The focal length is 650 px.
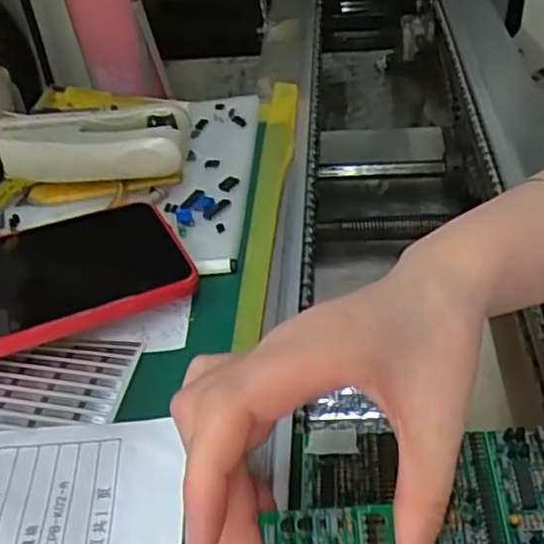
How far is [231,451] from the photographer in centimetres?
16.8

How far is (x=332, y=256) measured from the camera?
1.742 feet

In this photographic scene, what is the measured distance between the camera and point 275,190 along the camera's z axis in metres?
0.409

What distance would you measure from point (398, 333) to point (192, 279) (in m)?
0.160

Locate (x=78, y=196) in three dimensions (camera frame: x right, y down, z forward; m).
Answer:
(-0.123, -0.048, 0.421)

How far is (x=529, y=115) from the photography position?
77.5 centimetres

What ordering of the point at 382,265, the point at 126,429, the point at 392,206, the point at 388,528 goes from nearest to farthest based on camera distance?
the point at 388,528 < the point at 126,429 < the point at 382,265 < the point at 392,206

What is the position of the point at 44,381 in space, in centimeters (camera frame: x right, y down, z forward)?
(-10.7, 5.2, 31.0)

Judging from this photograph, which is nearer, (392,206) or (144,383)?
(144,383)

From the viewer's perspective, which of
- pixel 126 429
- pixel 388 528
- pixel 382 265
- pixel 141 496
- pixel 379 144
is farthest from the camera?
pixel 379 144

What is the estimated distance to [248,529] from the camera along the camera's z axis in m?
0.187

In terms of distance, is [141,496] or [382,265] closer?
[141,496]

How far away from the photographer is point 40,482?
0.270 metres

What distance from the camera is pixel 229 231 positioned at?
37.5cm

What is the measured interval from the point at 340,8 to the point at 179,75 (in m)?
0.381

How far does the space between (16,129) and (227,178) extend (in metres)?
0.132

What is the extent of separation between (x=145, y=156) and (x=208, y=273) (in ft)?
0.287

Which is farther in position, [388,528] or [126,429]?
[126,429]

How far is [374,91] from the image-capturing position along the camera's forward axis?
2.525 feet

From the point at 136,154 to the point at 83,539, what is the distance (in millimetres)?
225

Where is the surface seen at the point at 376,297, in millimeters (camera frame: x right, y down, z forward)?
(35, 8, 217)

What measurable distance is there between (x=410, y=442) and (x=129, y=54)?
1.576 feet

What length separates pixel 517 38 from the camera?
725 millimetres
